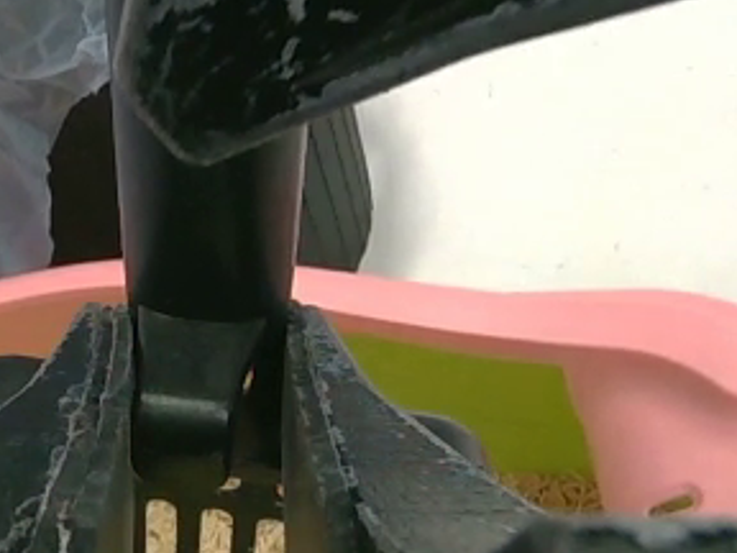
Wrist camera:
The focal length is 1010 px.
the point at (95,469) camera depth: 9 cm
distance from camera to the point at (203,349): 13 cm
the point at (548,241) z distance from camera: 45 cm
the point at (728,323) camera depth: 29 cm
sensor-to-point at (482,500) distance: 8 cm
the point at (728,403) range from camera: 27 cm
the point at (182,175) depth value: 11 cm
